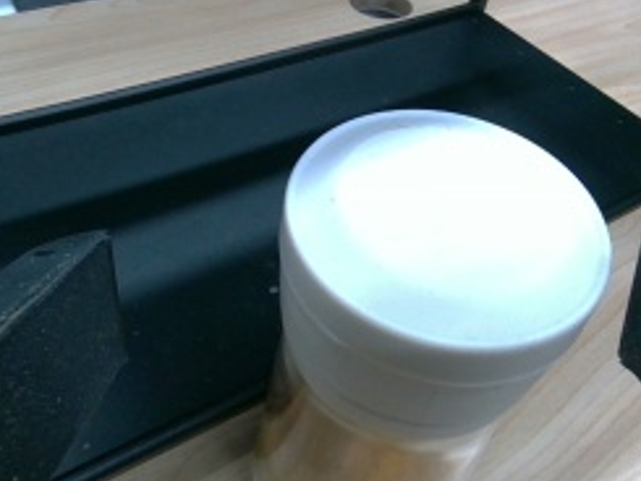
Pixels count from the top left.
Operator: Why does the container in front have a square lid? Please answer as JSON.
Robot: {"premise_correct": false, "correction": "The lid is round, not square."}
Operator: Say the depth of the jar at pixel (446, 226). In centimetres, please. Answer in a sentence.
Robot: The depth is 9.4 centimeters.
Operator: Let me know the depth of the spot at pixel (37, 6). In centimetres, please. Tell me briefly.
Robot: 161.1 centimeters, roughly.
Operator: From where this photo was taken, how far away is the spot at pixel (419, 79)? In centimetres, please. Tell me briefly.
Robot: 35.4 centimeters from the camera.
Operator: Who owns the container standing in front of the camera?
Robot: I can't tell who owns it from the photo.
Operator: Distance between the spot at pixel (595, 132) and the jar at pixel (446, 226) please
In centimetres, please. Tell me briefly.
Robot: Roughly 28.2 centimeters.
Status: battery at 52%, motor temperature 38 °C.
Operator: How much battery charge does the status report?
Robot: 52%
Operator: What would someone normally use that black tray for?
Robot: A tray like that is normally used to hold things and keep them together in one place.
